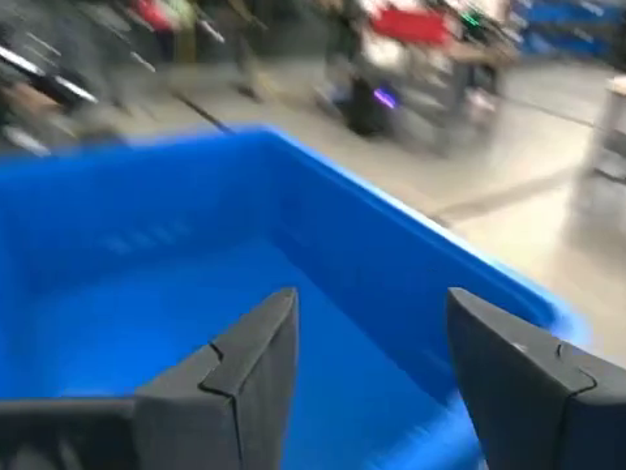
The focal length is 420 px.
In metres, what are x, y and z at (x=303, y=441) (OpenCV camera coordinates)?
(-0.010, 0.216, 0.445)

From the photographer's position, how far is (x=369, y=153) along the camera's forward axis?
3.440 meters

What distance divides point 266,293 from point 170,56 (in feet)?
16.284

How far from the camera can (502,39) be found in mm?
3266

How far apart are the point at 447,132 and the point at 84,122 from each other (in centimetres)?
324.2

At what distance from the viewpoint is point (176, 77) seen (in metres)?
5.003

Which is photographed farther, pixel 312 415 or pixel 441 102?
pixel 441 102

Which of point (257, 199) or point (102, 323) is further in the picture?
point (257, 199)

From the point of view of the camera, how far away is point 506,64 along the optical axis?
3433 mm

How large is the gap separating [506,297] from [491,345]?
12.96 inches

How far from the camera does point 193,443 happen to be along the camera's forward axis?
45 mm

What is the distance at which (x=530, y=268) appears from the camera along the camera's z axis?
2.171m

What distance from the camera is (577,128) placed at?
13.855 ft

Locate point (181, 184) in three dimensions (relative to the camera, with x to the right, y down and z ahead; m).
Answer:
(-0.188, -0.073, 0.626)

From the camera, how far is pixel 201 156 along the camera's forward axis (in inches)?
24.64

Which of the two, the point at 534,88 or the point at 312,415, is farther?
the point at 534,88

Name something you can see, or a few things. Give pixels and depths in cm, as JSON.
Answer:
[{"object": "bin", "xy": [369, 307], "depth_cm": 54.8}]

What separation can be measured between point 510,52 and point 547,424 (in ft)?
12.690
